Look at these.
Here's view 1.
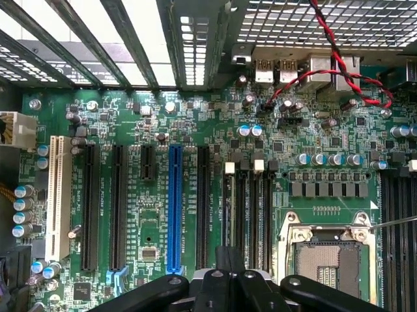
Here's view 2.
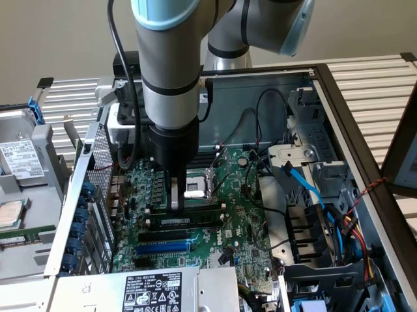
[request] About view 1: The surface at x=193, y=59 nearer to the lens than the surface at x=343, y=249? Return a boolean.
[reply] True
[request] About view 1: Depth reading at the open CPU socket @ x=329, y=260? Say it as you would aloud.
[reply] One hundred ninety-three millimetres
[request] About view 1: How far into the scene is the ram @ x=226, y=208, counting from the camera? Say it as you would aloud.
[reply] One hundred ninety-three millimetres
